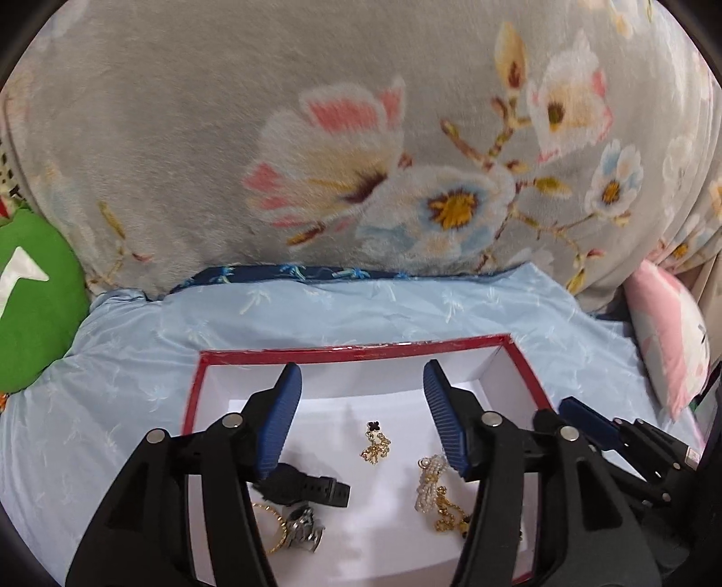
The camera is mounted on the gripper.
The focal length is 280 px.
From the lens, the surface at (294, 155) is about 0.260 metres away.
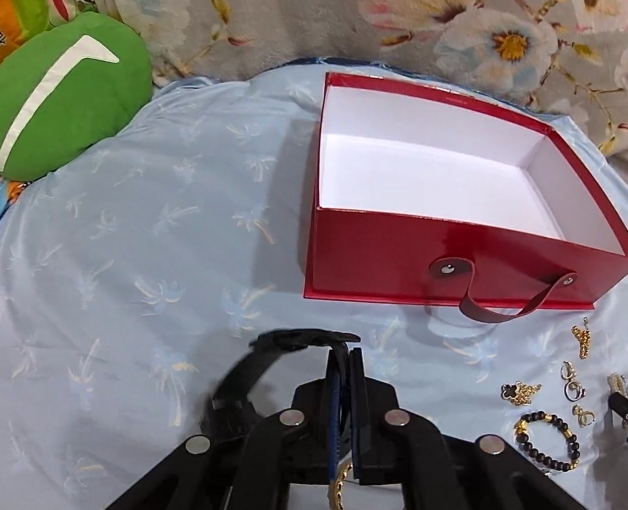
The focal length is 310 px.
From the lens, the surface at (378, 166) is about 0.349 metres away.
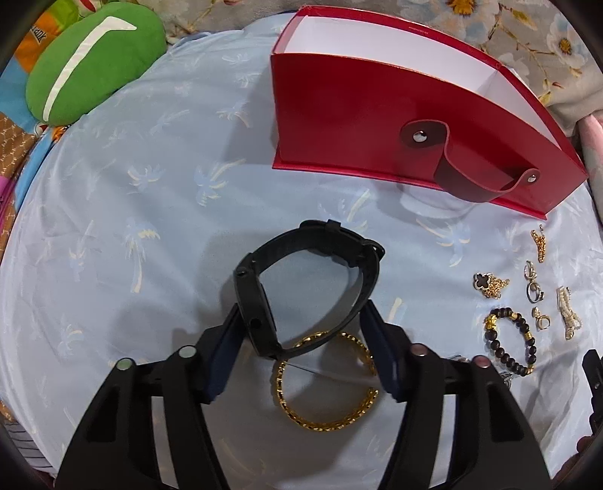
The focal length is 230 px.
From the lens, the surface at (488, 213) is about 0.161 metres away.
